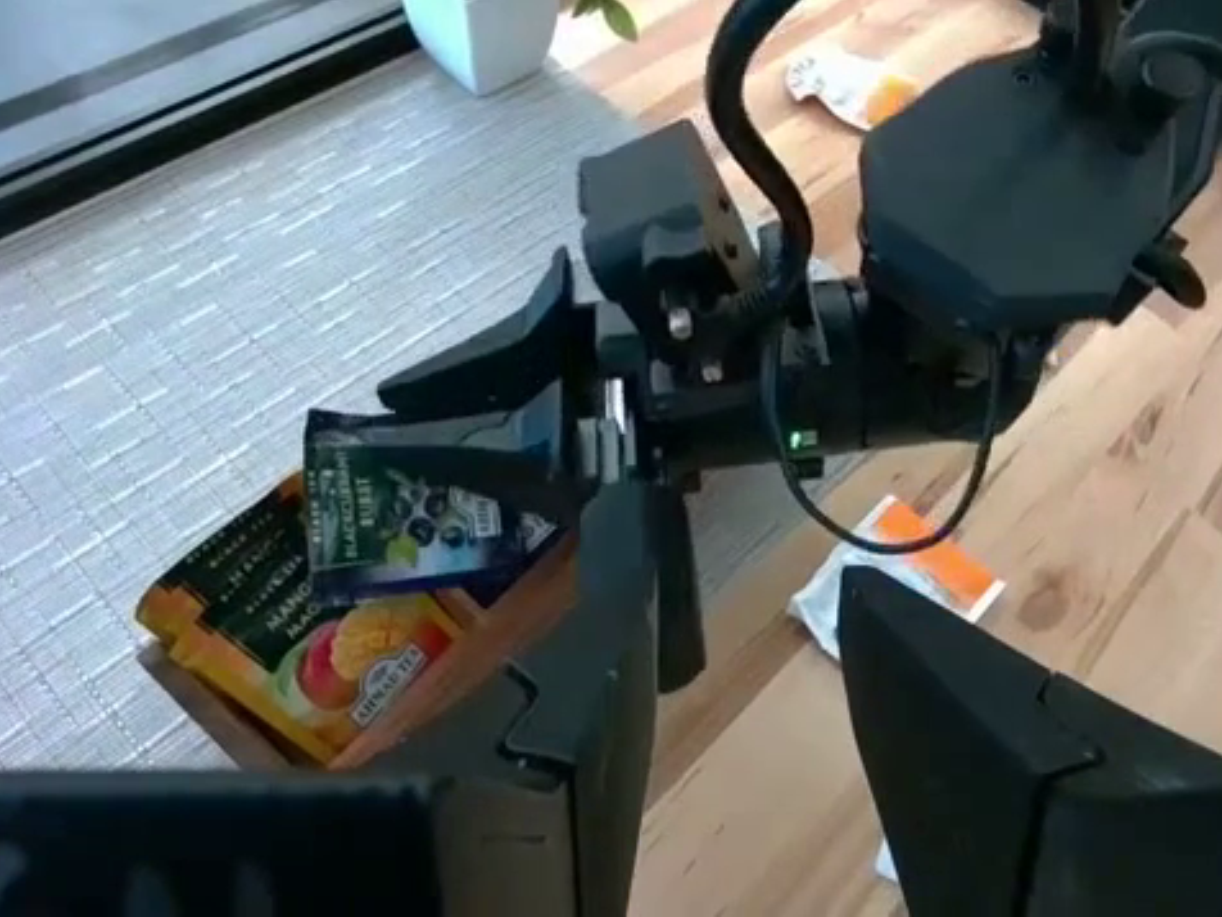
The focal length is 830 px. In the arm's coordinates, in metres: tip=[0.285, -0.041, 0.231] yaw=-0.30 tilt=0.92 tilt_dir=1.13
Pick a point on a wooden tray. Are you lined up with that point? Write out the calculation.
Wooden tray: at (242, 723)
Where the gripper would land if it went straight down: (599, 846)
Gap right in the image ≈ -0.121 m
Gap up in the image ≈ 0.029 m
Image right, in the arm's axes = (cos(yaw), sin(yaw)) = (cos(-0.30), sin(-0.30)) = (0.955, -0.296)
Image up, in the arm's axes = (-sin(yaw), cos(yaw)) = (0.296, 0.955)
Move = gap right * image right + gap up * image up = -0.121 * (0.955, -0.296) + 0.029 * (0.296, 0.955) = (-0.107, 0.064) m
Target = tip + move = (0.285, -0.041) + (-0.107, 0.064) = (0.178, 0.023) m
Length of the move = sqrt((-0.107)^2 + 0.064^2) = 0.125 m
Lined up (within 0.02 m)? 0.125 >= 0.02, so no
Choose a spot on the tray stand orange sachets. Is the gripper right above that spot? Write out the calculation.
Tray stand orange sachets: at (304, 633)
Where the gripper would land if it went straight down: (599, 846)
Gap right in the image ≈ -0.107 m
Gap up in the image ≈ 0.057 m
Image right, in the arm's axes = (cos(yaw), sin(yaw)) = (cos(-0.30), sin(-0.30)) = (0.955, -0.296)
Image up, in the arm's axes = (-sin(yaw), cos(yaw)) = (0.296, 0.955)
Move = gap right * image right + gap up * image up = -0.107 * (0.955, -0.296) + 0.057 * (0.296, 0.955) = (-0.085, 0.086) m
Target = tip + move = (0.285, -0.041) + (-0.085, 0.086) = (0.200, 0.045) m
Length of the move = sqrt((-0.085)^2 + 0.086^2) = 0.121 m
Lined up (within 0.02 m)? 0.121 >= 0.02, so no
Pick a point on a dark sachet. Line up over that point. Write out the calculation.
Dark sachet: at (432, 509)
Where the gripper would land if it went straight down: (599, 846)
Gap right in the image ≈ -0.071 m
Gap up in the image ≈ 0.101 m
Image right, in the arm's axes = (cos(yaw), sin(yaw)) = (cos(-0.30), sin(-0.30)) = (0.955, -0.296)
Image up, in the arm's axes = (-sin(yaw), cos(yaw)) = (0.296, 0.955)
Move = gap right * image right + gap up * image up = -0.071 * (0.955, -0.296) + 0.101 * (0.296, 0.955) = (-0.038, 0.117) m
Target = tip + move = (0.285, -0.041) + (-0.038, 0.117) = (0.247, 0.076) m
Length of the move = sqrt((-0.038)^2 + 0.117^2) = 0.123 m
Already lined up (within 0.02 m)? 0.123 >= 0.02, so no
